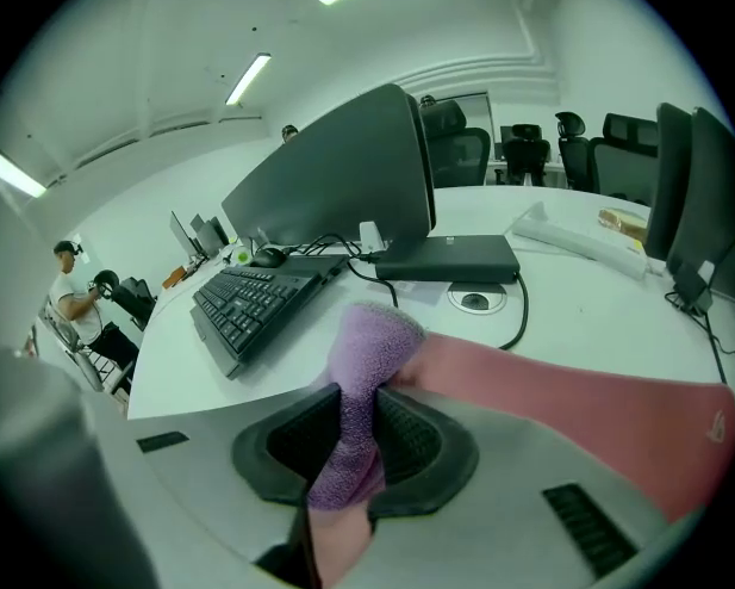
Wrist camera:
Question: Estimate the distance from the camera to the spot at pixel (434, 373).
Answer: 0.131 metres

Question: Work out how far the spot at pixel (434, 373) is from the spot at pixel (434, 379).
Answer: 0.005 metres

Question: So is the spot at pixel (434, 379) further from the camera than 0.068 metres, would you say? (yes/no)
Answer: Yes

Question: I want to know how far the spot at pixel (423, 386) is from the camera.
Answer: 0.125 metres

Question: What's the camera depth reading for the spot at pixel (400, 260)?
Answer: 0.244 metres

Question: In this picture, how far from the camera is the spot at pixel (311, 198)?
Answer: 0.345 metres

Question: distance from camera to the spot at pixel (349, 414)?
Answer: 0.091 metres

